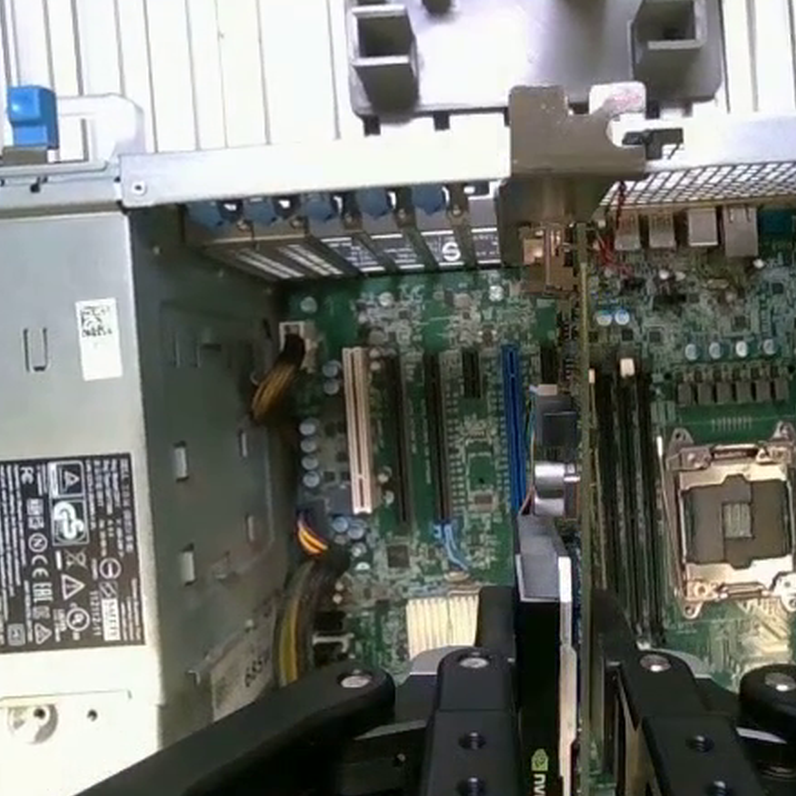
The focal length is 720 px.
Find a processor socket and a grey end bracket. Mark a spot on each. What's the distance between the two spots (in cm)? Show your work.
Processor socket: pixel (733, 495), depth ~ 37.7 cm
Grey end bracket: pixel (381, 28), depth ~ 35.9 cm
Difference across the image ~ 30.1 cm
Depth difference = 37.7 - 35.9 = 1.8 cm
Total distance = sqrt(difference across the image**2 + depth difference**2) = sqrt(30.1**2 + 1.8**2) = 30.2 cm
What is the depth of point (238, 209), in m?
0.268
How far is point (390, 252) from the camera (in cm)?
32.0
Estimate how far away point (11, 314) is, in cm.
23.4
